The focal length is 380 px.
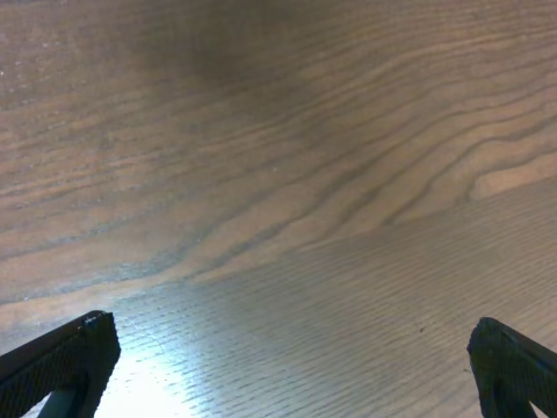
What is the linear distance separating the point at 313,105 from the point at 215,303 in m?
0.152

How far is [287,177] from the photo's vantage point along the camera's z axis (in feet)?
0.857

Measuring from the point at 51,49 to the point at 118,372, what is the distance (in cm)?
20.5

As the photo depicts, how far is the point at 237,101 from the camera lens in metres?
0.252

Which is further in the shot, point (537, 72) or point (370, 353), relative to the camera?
point (537, 72)

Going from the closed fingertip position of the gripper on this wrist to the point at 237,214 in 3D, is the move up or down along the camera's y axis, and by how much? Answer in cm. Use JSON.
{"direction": "up", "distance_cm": 3.1}

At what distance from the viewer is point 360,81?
10.60 inches

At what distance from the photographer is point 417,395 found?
28.8 centimetres

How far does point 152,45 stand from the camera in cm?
24.0

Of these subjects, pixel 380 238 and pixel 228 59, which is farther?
pixel 380 238

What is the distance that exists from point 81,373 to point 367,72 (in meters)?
0.254

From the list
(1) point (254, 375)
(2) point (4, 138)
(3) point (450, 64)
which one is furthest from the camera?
(3) point (450, 64)

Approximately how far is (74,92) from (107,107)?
20 millimetres

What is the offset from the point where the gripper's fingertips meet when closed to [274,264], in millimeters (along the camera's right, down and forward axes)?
(-5, 4, 167)

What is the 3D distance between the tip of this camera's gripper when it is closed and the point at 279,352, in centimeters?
18.2

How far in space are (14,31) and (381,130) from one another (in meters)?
0.242

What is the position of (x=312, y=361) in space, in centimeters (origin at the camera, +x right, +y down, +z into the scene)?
(2.5, 11.0, 27.0)

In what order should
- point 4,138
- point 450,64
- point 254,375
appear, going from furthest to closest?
point 450,64 → point 254,375 → point 4,138

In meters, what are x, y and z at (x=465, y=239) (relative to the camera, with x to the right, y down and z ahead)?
(0.148, 0.024, 0.292)

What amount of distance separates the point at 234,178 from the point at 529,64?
257 millimetres

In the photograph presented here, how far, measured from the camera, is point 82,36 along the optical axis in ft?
0.762

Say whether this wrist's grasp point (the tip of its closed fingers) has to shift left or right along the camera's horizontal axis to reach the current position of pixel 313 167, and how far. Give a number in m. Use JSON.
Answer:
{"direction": "right", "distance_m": 0.023}

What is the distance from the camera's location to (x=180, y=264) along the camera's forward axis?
249mm

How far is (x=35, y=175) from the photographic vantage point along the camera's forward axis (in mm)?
230

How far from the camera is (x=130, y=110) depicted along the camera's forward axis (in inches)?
9.42

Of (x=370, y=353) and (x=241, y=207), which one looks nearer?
(x=241, y=207)

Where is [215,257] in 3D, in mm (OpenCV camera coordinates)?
(-42, 32, 253)
